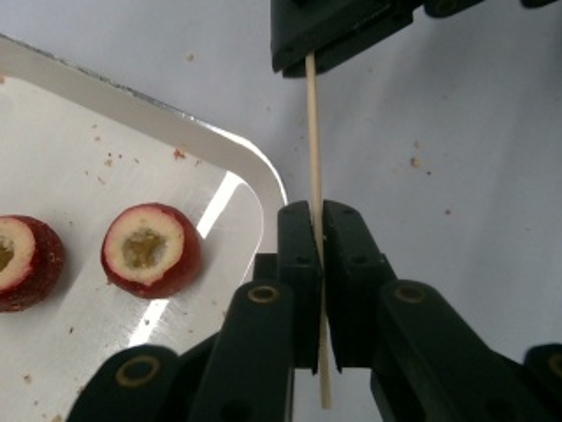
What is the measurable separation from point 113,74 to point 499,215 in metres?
0.165

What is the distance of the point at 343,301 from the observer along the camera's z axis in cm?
7.0

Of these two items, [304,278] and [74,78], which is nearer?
[304,278]

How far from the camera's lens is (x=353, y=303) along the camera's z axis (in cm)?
6.8

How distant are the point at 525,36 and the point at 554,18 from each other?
1.7 centimetres

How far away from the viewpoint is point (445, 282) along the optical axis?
0.143 metres

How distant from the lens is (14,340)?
126 millimetres

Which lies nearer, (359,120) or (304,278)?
(304,278)

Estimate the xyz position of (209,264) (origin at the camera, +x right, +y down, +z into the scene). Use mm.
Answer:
(-26, 19, 136)

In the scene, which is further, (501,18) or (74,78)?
(501,18)

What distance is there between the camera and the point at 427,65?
0.537 feet

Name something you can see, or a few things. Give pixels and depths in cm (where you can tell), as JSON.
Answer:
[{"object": "white tray", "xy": [250, 173], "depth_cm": 13.9}, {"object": "thin wooden skewer", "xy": [313, 132]}]

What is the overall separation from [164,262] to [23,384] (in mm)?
65

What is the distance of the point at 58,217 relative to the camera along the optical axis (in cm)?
13.7

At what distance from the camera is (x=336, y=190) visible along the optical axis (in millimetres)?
149

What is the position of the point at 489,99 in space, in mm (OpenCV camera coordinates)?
(88, -47, 161)

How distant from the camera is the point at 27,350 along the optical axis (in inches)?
4.95

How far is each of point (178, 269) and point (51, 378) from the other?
59 mm
